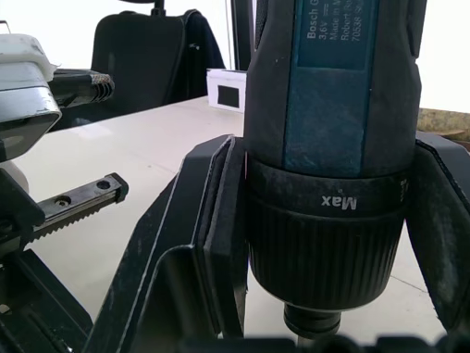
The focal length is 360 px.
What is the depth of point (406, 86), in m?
0.071
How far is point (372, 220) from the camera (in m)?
0.074
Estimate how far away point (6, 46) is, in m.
0.096
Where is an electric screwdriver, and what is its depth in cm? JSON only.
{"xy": [333, 86], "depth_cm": 7.0}
